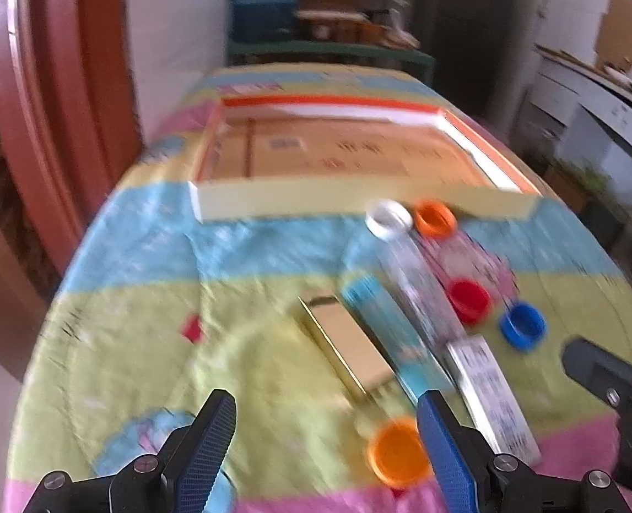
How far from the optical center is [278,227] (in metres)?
0.247

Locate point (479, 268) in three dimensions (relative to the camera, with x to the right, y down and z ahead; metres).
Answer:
(0.119, 0.006, 0.230)

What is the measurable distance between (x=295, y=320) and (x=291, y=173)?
16.1 centimetres

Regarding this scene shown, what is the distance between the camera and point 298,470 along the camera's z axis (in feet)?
0.411

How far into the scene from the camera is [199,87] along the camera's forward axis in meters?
0.587

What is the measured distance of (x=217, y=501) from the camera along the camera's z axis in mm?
111

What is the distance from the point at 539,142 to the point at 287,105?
5.317 feet

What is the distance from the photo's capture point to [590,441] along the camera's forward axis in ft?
0.420

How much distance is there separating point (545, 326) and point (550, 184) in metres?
1.512

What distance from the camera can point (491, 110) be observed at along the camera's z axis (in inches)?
88.90

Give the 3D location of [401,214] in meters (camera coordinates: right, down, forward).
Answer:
(0.064, -0.033, 0.253)

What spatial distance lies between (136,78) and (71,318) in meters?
0.301

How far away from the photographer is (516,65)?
1.900 meters

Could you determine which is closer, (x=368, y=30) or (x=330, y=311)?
(x=330, y=311)

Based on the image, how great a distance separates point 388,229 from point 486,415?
145mm

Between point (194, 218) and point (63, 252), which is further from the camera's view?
point (63, 252)

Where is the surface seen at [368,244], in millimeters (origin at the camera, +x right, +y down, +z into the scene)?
(37, -9, 240)

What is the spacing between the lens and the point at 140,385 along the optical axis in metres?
0.149

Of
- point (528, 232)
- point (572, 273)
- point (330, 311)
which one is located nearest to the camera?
point (330, 311)

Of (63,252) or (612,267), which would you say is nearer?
(612,267)

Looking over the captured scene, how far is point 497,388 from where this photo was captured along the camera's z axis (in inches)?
5.79

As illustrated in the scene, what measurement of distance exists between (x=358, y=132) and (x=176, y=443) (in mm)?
382

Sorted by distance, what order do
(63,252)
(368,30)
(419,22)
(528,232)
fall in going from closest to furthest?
(528,232), (63,252), (368,30), (419,22)
